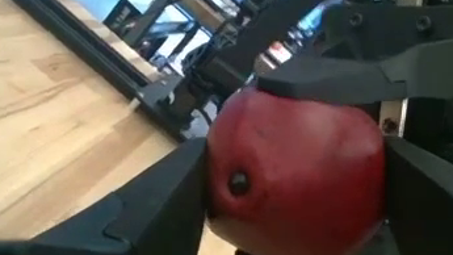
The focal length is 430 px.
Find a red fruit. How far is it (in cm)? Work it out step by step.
Location: (294, 180)
Opposite edges: (210, 165), (383, 199)
Span in the image = sqrt((383 - 210)^2 + (199 - 165)^2) = 176 px
Physical span ≈ 4.0 cm
Distance from the camera = focal length * physical span / span in the image = 430 * 4.0 / 176 = 9.8 cm
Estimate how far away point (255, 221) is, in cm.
9.1
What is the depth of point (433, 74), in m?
0.136
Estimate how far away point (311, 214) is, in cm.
9.0
